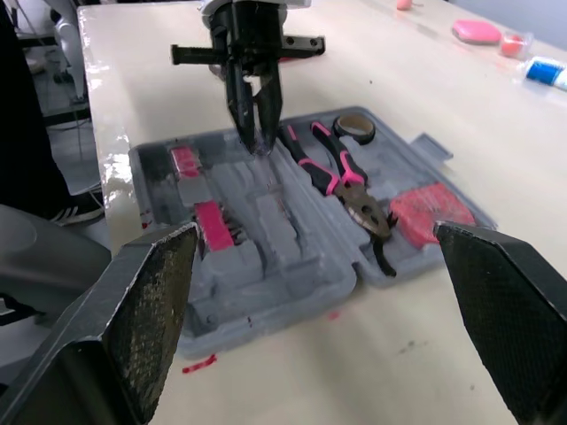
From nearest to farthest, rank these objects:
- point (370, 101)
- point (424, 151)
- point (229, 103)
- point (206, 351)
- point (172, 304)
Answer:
point (172, 304) → point (206, 351) → point (229, 103) → point (424, 151) → point (370, 101)

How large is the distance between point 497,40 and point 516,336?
68.4cm

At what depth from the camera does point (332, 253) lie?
0.236 m

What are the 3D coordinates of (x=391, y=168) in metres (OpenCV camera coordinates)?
(0.094, -0.039, 0.310)

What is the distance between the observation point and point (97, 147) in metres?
0.340

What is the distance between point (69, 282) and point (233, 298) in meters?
0.255

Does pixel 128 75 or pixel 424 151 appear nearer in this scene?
pixel 424 151

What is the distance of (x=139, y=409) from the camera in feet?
0.210

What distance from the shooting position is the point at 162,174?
29.5 centimetres

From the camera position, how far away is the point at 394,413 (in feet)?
0.609

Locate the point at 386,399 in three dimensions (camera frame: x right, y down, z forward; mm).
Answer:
(56, 104, 190)

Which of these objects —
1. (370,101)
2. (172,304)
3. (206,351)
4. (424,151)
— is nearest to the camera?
(172,304)

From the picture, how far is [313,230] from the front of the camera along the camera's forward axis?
0.251m

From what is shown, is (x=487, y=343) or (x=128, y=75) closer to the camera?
(x=487, y=343)

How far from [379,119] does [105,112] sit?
0.983ft

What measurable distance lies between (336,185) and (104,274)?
9.20 inches

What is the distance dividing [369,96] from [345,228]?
0.237 meters

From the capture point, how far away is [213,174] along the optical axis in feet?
0.982

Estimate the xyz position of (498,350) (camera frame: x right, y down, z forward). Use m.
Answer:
(0.045, 0.029, 0.073)

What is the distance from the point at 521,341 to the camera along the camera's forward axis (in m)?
0.066

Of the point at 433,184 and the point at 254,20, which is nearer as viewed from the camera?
the point at 254,20

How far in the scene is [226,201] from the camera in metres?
0.276

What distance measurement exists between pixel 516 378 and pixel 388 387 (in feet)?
0.472
